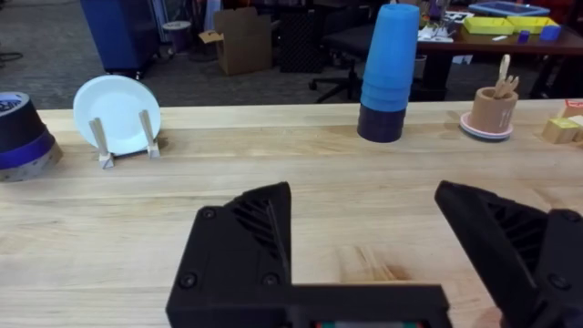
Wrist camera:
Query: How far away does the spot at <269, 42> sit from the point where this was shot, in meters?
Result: 3.117
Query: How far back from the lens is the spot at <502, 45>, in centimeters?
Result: 129.9
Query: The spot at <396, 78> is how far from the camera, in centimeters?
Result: 48.5
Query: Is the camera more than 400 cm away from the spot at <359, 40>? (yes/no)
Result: no
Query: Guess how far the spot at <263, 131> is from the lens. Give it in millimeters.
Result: 582
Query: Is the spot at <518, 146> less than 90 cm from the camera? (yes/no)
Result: yes
